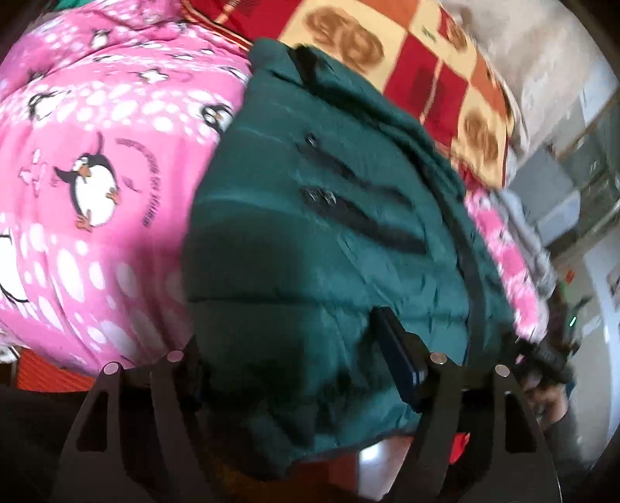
1. Depth to the surface at <502, 170>, please. Answer in centimeters.
approx. 57.6 cm
2. camera to the surface at <217, 76> distance pls
Answer in centimeters.
approx. 17.9 cm
3. Is the surface at <451, 308> in excess of 34 cm from the lens? True or false?
false
4. Compute the norm of the vector from the surface at <376, 270> to the surface at <217, 76>. Answer in centimeters.
approx. 23.4 cm
5. For this image, determine the depth of the surface at <376, 270>. Answer in centimeters.
approx. 12.1 cm
